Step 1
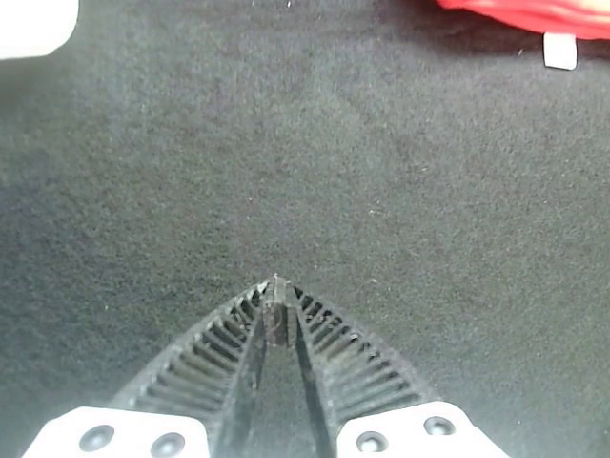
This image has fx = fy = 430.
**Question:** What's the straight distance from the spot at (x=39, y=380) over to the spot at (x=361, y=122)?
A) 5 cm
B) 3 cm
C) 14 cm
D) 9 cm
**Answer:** C) 14 cm

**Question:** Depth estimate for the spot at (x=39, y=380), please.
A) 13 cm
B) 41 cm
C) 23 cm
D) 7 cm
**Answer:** A) 13 cm

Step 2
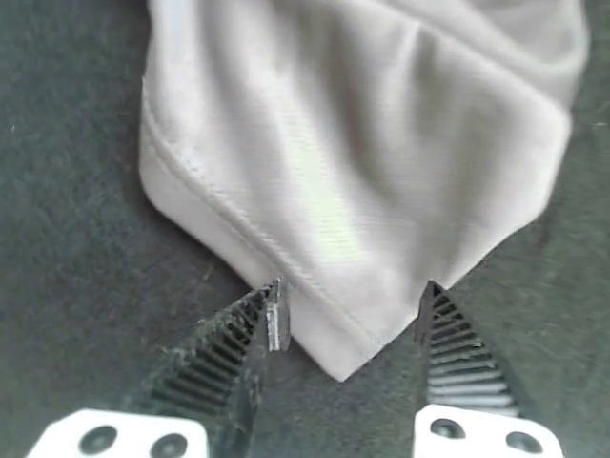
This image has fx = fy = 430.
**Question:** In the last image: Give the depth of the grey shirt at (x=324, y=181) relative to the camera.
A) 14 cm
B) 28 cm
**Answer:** A) 14 cm

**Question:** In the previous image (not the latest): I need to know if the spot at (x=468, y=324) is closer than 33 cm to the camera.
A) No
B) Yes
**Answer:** B) Yes

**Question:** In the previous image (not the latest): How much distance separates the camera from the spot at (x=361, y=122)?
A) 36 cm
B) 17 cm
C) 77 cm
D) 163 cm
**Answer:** B) 17 cm

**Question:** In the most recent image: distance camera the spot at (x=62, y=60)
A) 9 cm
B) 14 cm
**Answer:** B) 14 cm

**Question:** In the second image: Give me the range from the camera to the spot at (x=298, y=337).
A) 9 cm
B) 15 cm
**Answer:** B) 15 cm

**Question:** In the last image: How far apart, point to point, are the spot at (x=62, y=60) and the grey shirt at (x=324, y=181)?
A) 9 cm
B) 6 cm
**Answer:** A) 9 cm

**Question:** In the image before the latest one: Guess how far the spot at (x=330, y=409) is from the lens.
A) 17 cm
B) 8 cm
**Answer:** B) 8 cm

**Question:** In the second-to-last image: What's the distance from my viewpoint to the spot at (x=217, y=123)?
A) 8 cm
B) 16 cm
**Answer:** B) 16 cm

